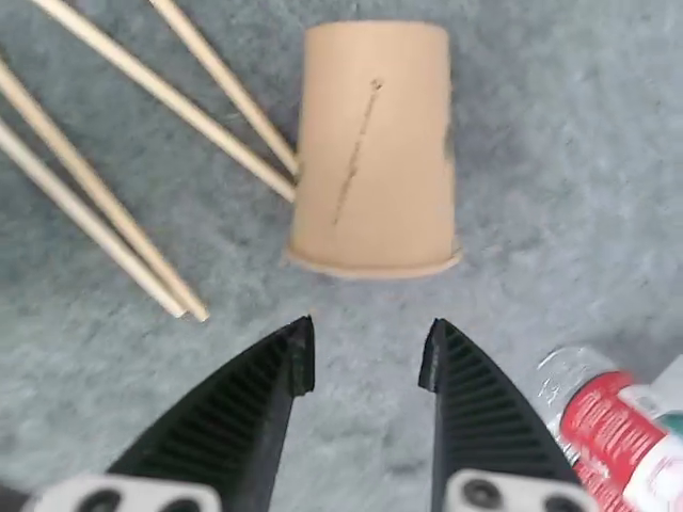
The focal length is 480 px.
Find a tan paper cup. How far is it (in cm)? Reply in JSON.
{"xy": [374, 149], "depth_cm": 16.8}
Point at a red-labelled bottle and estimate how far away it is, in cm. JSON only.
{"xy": [608, 428], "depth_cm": 29.4}
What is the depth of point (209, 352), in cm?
24.0
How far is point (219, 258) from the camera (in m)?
0.222
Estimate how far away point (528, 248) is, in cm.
29.2
